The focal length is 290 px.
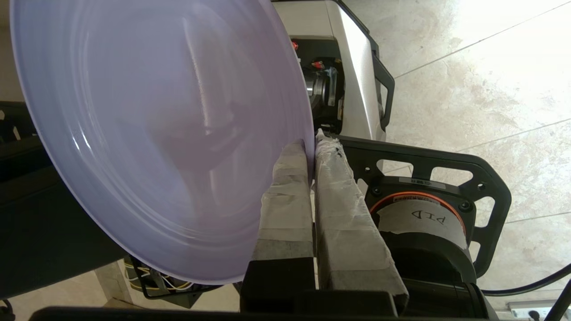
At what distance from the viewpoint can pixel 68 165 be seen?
0.647 feet

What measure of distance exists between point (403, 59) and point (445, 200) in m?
0.840

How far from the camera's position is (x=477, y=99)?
0.937m

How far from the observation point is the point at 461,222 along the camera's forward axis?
0.257m

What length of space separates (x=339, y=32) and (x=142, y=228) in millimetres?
722

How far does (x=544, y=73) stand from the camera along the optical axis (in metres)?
0.846

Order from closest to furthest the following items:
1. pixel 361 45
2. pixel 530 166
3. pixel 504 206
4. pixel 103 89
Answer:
pixel 103 89 → pixel 504 206 → pixel 361 45 → pixel 530 166

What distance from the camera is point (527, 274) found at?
1.133m

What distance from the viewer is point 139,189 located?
0.211 meters

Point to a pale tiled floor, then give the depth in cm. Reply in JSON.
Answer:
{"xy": [482, 76], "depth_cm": 90.5}

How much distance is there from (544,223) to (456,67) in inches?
25.79

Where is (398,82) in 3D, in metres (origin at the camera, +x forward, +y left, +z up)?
(1.001, -0.384, 0.279)

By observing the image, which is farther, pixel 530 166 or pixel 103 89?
pixel 530 166

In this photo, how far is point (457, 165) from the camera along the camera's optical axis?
0.274m

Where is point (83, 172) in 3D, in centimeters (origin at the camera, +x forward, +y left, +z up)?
(20.1, 14.5, -0.8)

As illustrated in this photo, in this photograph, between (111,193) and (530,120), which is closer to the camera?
(111,193)

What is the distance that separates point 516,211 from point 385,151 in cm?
107.5

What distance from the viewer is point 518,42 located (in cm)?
83.7
